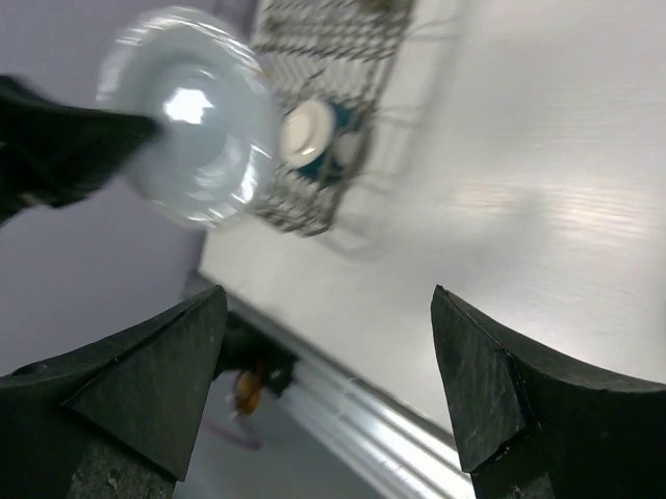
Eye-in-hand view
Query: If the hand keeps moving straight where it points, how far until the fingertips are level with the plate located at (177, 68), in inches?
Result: approximately 7.5 in
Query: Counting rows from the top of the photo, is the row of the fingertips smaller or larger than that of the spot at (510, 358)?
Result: smaller
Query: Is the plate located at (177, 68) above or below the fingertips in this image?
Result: above
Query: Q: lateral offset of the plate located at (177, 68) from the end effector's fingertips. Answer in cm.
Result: left by 10.9 cm
